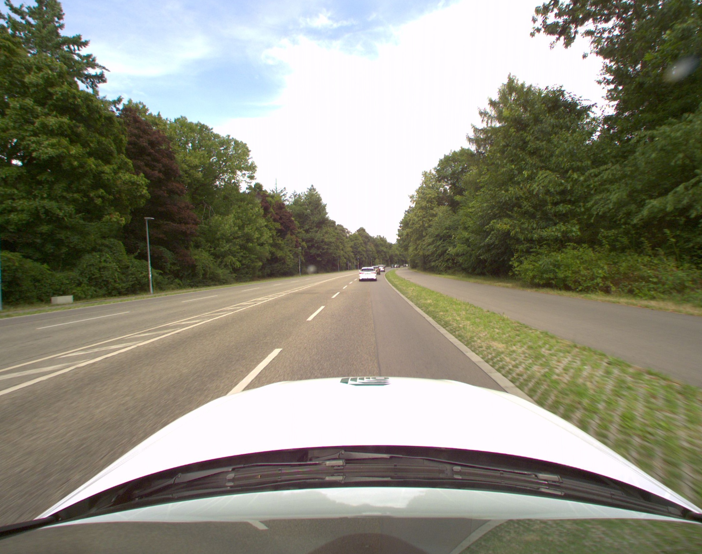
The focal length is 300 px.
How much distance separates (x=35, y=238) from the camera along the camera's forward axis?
16.7 meters

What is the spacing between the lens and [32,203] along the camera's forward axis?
16.7 m

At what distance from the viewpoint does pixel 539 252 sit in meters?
14.8

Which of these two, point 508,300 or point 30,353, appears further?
point 508,300

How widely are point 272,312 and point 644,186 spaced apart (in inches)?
568

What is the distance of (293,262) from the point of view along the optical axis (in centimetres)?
5446

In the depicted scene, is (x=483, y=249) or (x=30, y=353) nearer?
(x=30, y=353)

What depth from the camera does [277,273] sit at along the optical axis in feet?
163

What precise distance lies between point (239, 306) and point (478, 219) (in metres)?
15.6

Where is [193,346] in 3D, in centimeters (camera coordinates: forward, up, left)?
(592, -132, 302)

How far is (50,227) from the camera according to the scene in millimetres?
16624

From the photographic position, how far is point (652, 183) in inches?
413

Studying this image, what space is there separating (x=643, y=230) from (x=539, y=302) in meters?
6.97

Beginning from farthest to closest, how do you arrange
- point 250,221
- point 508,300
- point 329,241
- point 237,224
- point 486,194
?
point 329,241, point 250,221, point 237,224, point 486,194, point 508,300

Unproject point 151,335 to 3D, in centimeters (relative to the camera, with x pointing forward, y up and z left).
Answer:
(706, -131, 456)

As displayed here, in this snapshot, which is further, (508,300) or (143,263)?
(143,263)

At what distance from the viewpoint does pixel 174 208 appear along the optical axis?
25823 millimetres

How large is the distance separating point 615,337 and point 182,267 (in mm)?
29452

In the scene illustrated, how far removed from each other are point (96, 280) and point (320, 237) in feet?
163

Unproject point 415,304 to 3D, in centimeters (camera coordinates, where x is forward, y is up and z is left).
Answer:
(1148, -102, -251)

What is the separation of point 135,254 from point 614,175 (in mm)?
31933

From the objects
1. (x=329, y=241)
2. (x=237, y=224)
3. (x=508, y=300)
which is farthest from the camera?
(x=329, y=241)

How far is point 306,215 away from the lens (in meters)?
67.7
